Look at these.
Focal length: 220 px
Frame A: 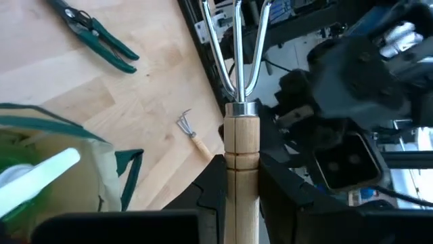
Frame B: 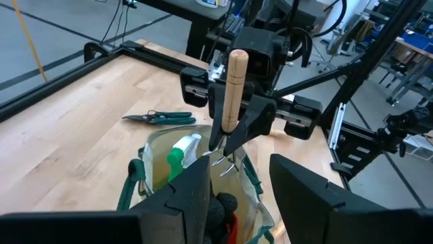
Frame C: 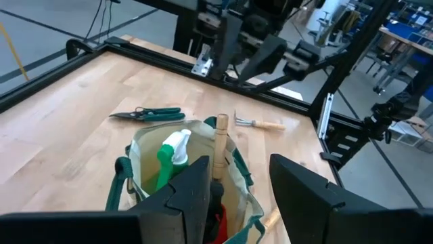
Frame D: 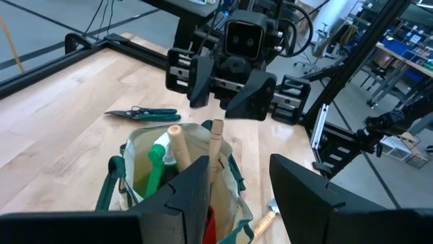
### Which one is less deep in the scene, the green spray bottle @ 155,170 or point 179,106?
the green spray bottle @ 155,170

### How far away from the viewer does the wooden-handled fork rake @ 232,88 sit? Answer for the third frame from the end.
19.8 cm

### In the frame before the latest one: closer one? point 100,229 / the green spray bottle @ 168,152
point 100,229

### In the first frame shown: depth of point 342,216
3.9 cm

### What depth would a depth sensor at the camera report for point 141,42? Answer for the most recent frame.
80.3 cm

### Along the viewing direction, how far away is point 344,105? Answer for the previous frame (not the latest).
319.5 cm

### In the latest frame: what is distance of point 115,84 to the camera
56.1 cm

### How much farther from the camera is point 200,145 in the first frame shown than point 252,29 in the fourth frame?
27.1 cm

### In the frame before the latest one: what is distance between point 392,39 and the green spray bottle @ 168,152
572.8 cm

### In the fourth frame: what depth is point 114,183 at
23.9 cm

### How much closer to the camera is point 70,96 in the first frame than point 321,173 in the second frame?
25.2 cm

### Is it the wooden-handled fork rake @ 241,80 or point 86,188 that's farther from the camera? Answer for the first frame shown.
point 86,188

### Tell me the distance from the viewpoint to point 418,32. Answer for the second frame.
410.7 cm

